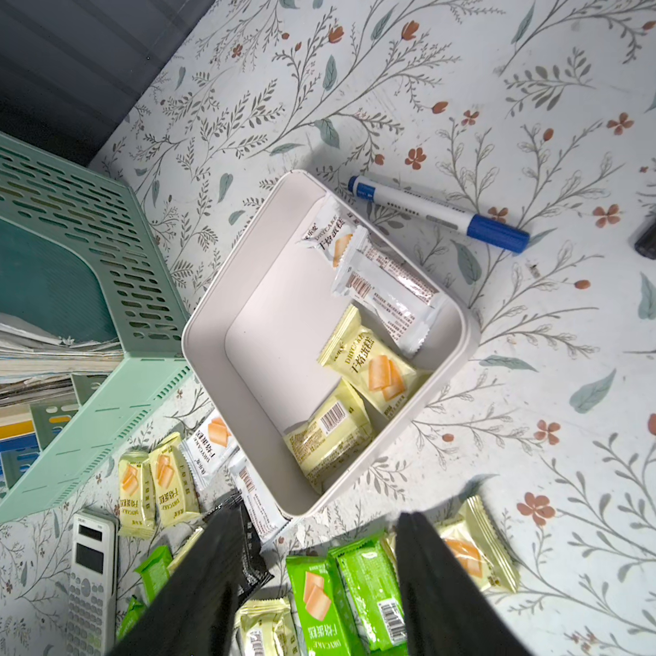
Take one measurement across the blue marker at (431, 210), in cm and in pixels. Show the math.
Physical size ≈ 14.4 cm
Edges: (347, 181), (528, 244)
Apparent size = sqrt((528 - 347)^2 + (244 - 181)^2) = 192 px
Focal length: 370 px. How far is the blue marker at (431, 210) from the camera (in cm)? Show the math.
Distance = focal length * physical size / apparent size = 370 * 14.4 / 192 = 27.8 cm
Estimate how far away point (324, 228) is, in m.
0.305
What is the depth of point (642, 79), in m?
0.228
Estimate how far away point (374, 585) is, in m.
0.271
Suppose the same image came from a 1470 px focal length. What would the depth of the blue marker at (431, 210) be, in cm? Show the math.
Distance = focal length * physical size / apparent size = 1470 * 14.4 / 192 = 110.2 cm
